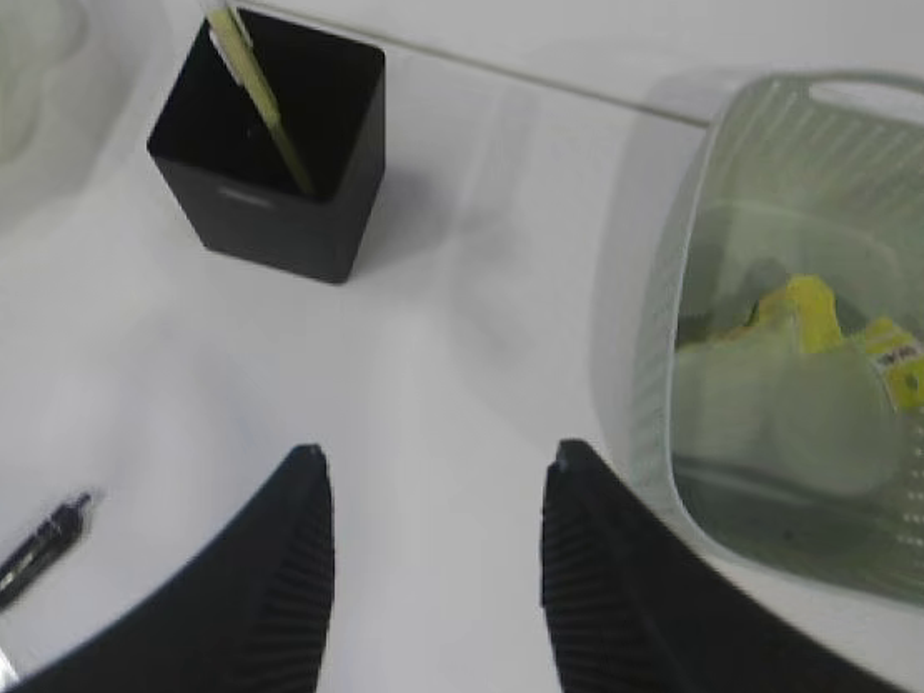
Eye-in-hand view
Q: What is the remaining forward travel for the fingers to reach the basket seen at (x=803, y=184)? A rough figure will do.
A: Around 29 cm forward.
Q: Is the target, the basket, left or right of where the fingers are?
A: That's right.
